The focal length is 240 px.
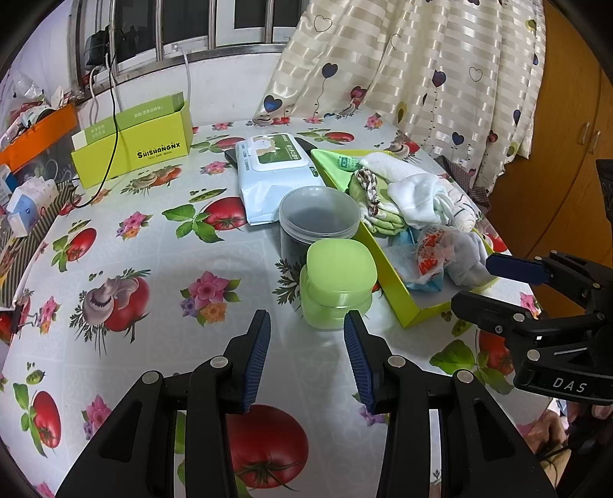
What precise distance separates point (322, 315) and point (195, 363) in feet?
0.353

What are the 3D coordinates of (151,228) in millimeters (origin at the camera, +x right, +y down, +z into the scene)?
(-195, -36, 254)

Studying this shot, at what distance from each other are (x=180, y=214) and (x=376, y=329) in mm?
267

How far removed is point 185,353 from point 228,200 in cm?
20.5

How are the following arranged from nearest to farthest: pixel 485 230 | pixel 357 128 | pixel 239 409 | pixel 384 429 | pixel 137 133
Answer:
pixel 239 409 → pixel 384 429 → pixel 485 230 → pixel 137 133 → pixel 357 128

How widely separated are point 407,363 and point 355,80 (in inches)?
25.34

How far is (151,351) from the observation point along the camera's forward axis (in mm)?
158

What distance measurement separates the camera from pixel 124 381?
134 mm

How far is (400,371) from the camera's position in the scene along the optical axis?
0.233 ft

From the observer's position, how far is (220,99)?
477mm

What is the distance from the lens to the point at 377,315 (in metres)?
0.199

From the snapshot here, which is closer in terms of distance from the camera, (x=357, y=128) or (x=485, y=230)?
(x=485, y=230)

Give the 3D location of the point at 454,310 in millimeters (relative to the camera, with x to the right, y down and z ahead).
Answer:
(95, 33, 125)

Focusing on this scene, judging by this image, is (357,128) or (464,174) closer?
(357,128)

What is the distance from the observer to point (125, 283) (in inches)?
7.83

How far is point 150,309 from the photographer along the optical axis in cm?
18.4

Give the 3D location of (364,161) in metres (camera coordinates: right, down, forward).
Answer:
(0.083, -0.132, 0.300)

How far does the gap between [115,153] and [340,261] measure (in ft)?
1.571

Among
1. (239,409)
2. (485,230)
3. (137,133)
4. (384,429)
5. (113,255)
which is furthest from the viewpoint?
(137,133)

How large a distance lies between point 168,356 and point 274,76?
0.606 meters

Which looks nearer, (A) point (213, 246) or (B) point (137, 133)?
(A) point (213, 246)

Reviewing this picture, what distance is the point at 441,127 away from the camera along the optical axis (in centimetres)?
62.9

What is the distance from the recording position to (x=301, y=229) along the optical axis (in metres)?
0.180
